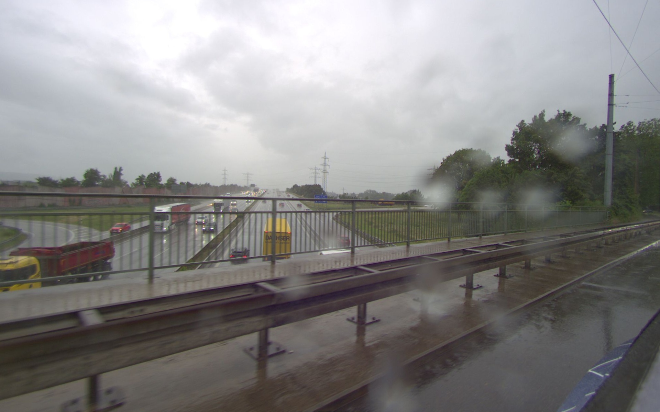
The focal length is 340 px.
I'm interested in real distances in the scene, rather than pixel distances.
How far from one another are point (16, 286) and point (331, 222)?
21038 mm

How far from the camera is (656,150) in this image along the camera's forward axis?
190 ft

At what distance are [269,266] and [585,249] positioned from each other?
2492 centimetres

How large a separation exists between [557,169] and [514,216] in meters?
23.7

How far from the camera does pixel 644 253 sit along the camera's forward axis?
35.2 ft

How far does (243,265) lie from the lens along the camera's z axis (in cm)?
3263

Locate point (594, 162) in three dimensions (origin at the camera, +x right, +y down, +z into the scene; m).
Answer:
(29.19, -4.14, 37.09)

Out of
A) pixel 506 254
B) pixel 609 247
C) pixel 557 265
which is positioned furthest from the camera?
pixel 609 247

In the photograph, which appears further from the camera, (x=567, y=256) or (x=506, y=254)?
(x=567, y=256)

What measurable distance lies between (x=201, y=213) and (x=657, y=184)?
101m

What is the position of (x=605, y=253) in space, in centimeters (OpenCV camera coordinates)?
(811, 143, 991)

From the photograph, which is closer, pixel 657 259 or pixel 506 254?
pixel 506 254

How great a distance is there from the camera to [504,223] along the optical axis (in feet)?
47.6

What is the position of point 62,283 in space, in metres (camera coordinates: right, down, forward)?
(-18.12, 5.38, 23.53)

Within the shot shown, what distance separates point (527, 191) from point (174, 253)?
31.4 metres

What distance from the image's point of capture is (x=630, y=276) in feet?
23.4

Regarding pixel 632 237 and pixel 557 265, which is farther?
pixel 632 237

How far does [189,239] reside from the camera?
5.86m

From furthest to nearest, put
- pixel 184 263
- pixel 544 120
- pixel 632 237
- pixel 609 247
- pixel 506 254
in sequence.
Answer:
pixel 544 120
pixel 184 263
pixel 632 237
pixel 609 247
pixel 506 254

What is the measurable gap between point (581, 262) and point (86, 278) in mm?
30901

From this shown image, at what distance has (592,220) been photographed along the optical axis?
78.5 ft

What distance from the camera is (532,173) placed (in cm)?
3175

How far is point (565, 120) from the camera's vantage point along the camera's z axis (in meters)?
33.3
